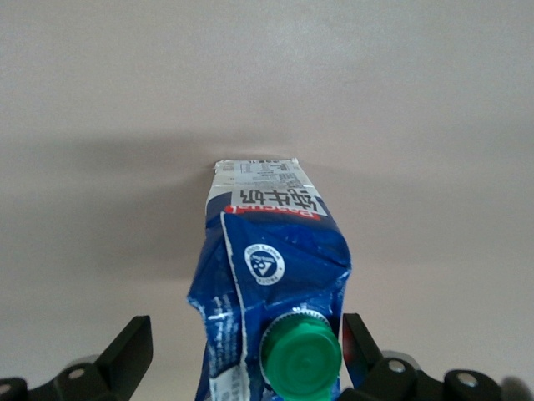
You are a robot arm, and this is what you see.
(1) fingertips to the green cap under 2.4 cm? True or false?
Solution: False
